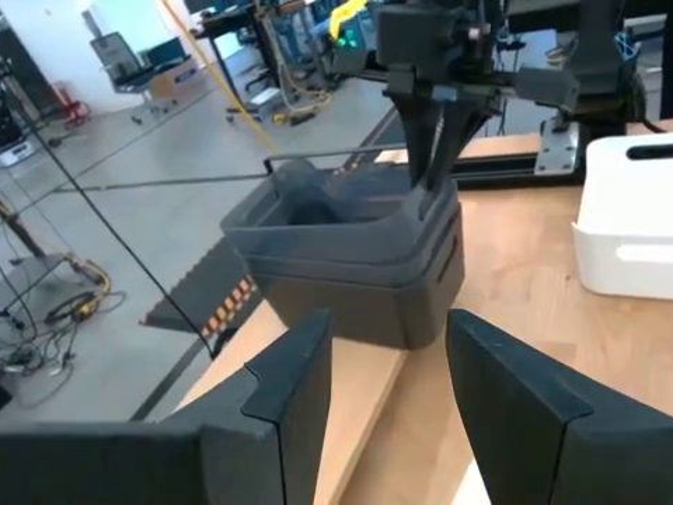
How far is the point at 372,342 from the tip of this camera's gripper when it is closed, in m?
0.346

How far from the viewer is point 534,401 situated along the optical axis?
64 millimetres

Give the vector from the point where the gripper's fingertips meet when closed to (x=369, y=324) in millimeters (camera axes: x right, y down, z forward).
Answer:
(18, 48, 319)

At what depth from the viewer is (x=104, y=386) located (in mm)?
2345

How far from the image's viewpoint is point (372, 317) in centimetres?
41.6

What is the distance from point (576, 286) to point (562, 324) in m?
0.059

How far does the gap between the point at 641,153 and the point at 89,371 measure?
2717 mm

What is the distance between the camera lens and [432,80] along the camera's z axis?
313 millimetres

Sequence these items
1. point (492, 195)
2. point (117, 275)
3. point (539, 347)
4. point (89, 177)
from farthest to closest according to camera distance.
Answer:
point (89, 177) > point (117, 275) > point (492, 195) > point (539, 347)

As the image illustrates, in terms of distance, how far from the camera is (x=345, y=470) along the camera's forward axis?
35.1 centimetres

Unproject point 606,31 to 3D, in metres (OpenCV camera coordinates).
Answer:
(0.309, -0.253, 0.509)

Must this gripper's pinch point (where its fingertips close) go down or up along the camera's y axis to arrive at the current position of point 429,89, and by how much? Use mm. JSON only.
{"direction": "up", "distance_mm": 137}

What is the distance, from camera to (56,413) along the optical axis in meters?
2.300

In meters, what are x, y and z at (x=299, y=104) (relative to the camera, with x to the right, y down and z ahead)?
(-0.432, -1.733, 5.349)

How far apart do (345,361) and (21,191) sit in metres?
5.649

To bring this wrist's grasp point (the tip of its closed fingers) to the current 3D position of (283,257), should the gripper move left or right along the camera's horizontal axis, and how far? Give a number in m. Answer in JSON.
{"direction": "left", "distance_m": 0.060}

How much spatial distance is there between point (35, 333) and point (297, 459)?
360.2 cm

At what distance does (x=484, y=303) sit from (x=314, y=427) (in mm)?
457

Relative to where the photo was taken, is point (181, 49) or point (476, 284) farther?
point (181, 49)

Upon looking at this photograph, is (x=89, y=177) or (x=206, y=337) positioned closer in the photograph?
(x=206, y=337)

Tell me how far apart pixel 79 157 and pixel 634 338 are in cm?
657.3

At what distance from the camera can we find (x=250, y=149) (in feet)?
15.078

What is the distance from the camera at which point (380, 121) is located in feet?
13.446

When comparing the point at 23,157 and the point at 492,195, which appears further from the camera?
the point at 23,157

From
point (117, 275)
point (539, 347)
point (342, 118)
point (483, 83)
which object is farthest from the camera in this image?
point (342, 118)

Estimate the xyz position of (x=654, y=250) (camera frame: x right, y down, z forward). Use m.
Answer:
(0.289, -0.002, 0.402)

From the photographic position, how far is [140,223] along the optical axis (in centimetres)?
398.0
